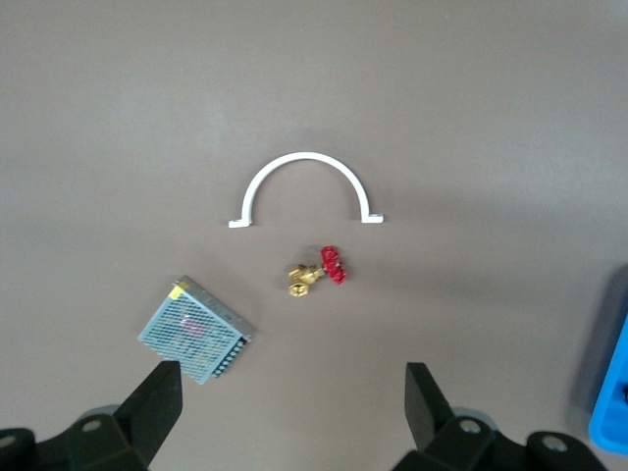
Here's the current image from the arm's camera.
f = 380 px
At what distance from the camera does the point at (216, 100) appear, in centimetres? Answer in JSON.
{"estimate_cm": 49.2}
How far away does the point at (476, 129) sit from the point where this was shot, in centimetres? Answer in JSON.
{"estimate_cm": 47.9}
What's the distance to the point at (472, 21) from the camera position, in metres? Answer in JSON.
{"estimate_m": 0.457}
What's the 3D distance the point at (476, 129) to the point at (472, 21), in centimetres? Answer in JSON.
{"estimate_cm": 12.8}
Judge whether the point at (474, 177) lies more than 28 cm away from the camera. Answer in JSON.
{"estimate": true}
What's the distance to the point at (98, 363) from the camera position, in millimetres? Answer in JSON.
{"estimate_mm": 574}
